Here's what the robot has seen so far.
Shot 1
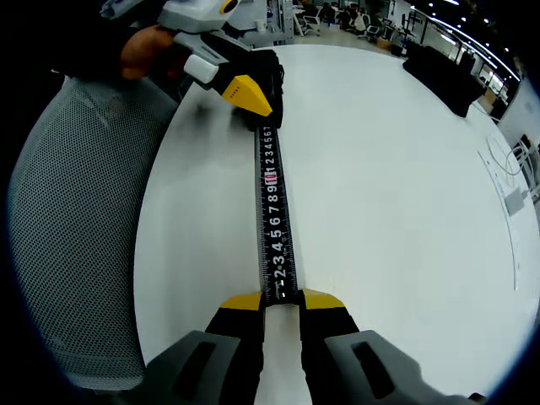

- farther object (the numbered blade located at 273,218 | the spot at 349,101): The spot at 349,101
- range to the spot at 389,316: 105 mm
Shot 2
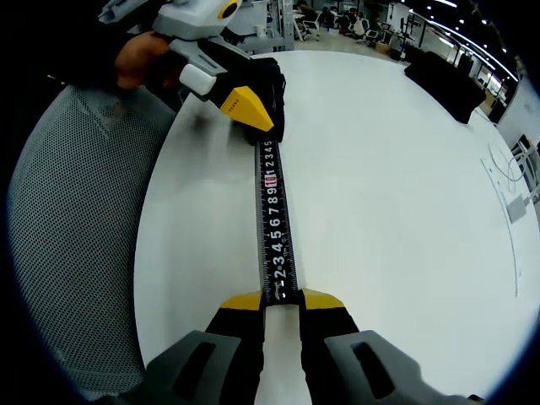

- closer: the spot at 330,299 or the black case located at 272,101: The spot at 330,299
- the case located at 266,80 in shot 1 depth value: 145 mm
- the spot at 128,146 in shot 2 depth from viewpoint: 179 mm
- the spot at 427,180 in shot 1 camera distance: 152 mm
